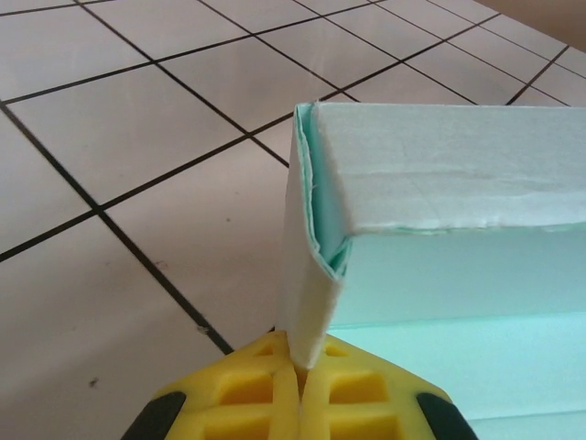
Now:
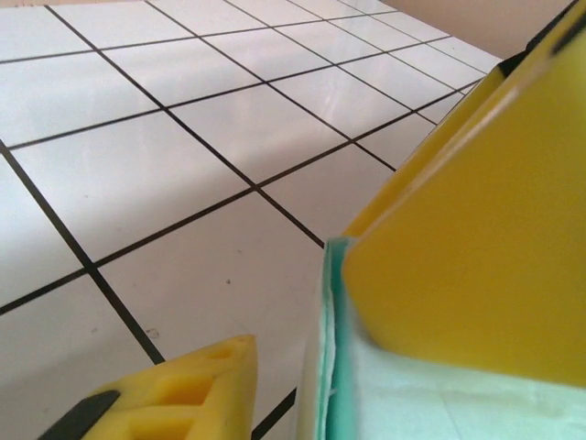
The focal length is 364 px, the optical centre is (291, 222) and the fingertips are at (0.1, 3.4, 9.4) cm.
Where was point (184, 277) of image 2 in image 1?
[187, 216]
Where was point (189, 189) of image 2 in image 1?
[184, 137]
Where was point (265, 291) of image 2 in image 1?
[262, 227]
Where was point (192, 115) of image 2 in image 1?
[182, 67]
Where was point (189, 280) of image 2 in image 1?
[192, 218]
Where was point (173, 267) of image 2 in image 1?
[176, 207]
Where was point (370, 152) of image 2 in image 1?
[358, 101]
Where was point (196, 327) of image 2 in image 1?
[201, 259]
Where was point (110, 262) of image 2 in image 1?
[116, 204]
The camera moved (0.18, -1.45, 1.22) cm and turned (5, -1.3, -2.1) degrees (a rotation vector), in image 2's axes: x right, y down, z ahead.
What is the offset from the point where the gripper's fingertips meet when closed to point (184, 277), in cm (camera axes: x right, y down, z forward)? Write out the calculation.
Same point in image 1: (187, 216)
Lens distortion: small
Without the rotation = (187, 216) rotated by (-5, 1.3, 2.1) degrees = (195, 244)
Shift in y = 244 - 277 = -33 px
Pixels from centre = 244 - 222 = 22 px
Depth = (focal length * move down - pixels from centre * move ahead) / shift = (364 * (-1.45) - 22 * 1.22) / (-33) = (-527.8 - 26.84) / (-33) = -554.64 / (-33) = 16.8 cm
Right of the camera = (x - centre x) * depth / focal length = (184 - 291) * 16.8 / 364 = -4.9 cm
Down from the camera = (y - centre y) * depth / focal length = (277 - 222) * 16.8 / 364 = 2.5 cm
Offset = (right, down, depth) - fingertips = (-4.9, 2.5, 16.8) - (0.1, 3.4, 9.4) = (-5.0, -0.9, 7.4) cm
Would closing now pinch that exact spot? no
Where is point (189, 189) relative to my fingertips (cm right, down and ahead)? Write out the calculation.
Same point in image 1: (184, 137)
Lens distortion: small
Without the rotation = (184, 137) rotated by (-5, 1.3, 2.1) degrees = (197, 167)
Shift in y = 167 - 189 = -22 px
Pixels from centre = 167 - 222 = -55 px
Depth = (focal length * move down - pixels from centre * move ahead) / shift = (364 * (-1.45) - (-55) * 1.22) / (-22) = (-527.8 - (-67.1)) / (-22) = -460.7 / (-22) = 20.9 cm
Right of the camera = (x - centre x) * depth / focal length = (189 - 291) * 20.9 / 364 = -5.9 cm
Down from the camera = (y - centre y) * depth / focal length = (189 - 222) * 20.9 / 364 = -1.9 cm
Offset = (right, down, depth) - fingertips = (-5.9, -1.9, 20.9) - (0.1, 3.4, 9.4) = (-6.0, -5.3, 11.5) cm
Would closing now pinch that exact spot? no
